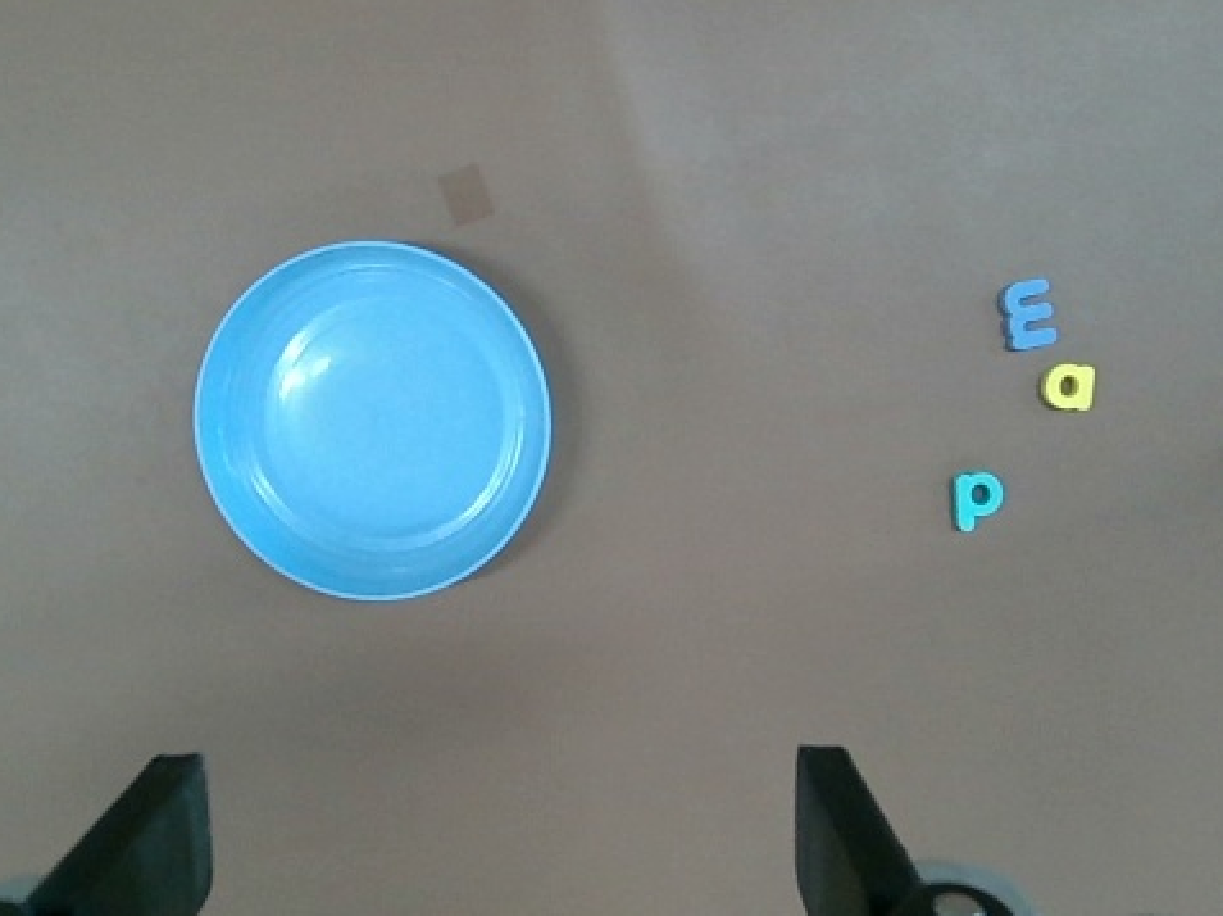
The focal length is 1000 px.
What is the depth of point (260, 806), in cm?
59.3
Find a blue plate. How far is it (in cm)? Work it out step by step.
Position in the image: (370, 383)
Edges: (373, 242), (373, 599)
Apparent span = 599 - 242 = 357 px
Physical span ~ 19.8 cm
Distance from the camera = focal length * physical span / apparent span = 1000 * 19.8 / 357 = 55.5 cm
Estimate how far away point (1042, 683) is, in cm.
55.7
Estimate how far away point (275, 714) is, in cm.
58.8
